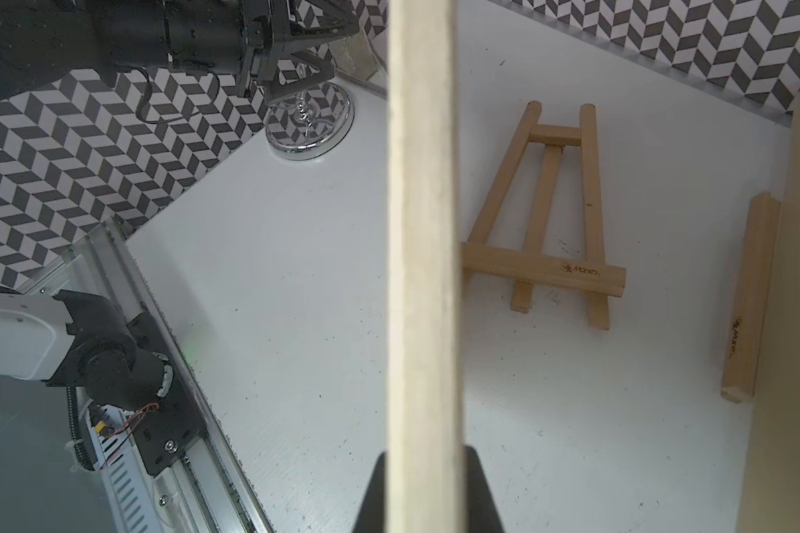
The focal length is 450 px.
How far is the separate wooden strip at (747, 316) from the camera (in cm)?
44.4
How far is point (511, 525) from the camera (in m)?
0.394
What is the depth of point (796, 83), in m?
0.517
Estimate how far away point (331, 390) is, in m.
0.491
